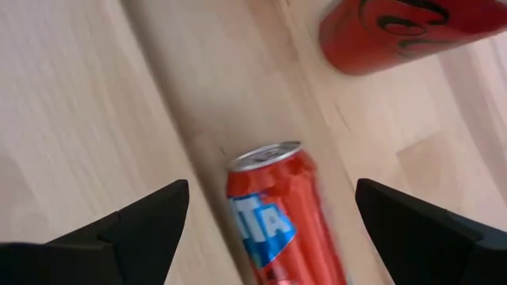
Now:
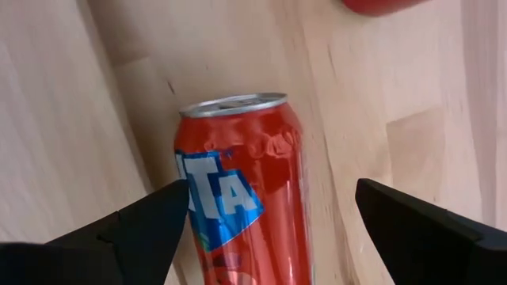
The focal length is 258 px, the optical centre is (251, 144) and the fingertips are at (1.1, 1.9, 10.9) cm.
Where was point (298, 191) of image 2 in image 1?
[321, 213]
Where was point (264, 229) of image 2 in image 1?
[299, 244]
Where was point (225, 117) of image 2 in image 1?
[260, 168]
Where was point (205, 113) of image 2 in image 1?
[245, 167]
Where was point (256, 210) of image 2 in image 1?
[291, 231]
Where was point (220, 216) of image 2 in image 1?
[266, 239]
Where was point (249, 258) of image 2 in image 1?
[292, 268]
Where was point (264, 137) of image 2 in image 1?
[290, 177]
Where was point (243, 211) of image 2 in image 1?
[281, 233]
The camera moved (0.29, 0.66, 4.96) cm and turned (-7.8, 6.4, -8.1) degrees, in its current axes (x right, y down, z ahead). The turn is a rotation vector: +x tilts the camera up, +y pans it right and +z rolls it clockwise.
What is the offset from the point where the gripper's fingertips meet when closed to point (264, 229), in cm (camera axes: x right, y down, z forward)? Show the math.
Match in image 1: (299, 244)
Lens distortion: small, but the point shifts too little to triangulate reliably
Depth ≈ 10.8 cm
Right of the camera = (x − centre x) × depth ÷ focal length = (264 − 251) × 10.8 ÷ 258 = 0.5 cm
Down from the camera = (y − centre y) × depth ÷ focal length = (229 − 144) × 10.8 ÷ 258 = 3.6 cm
Offset = (right, down, depth) − fingertips = (0.5, 3.6, 10.8) − (1.1, 1.9, 10.9) = (-0.6, 1.7, -0.1) cm
Between the fingers? maybe
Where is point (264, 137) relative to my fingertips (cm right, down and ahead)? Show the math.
Match in image 1: (290, 177)
Lens distortion: small
With the camera's turn undone = (290, 177) rotated by (7.8, -6.4, 8.1) degrees = (258, 145)
Shift in y = 145 − 137 = 8 px, too small to triangulate
Depth ≈ 10.3 cm
Right of the camera = (x − centre x) × depth ÷ focal length = (264 − 251) × 10.3 ÷ 258 = 0.5 cm
Down from the camera = (y − centre y) × depth ÷ focal length = (137 − 144) × 10.3 ÷ 258 = -0.3 cm
Offset = (right, down, depth) − fingertips = (0.5, -0.3, 10.3) − (1.1, 1.9, 10.9) = (-0.6, -2.2, -0.6) cm
Between the fingers? no
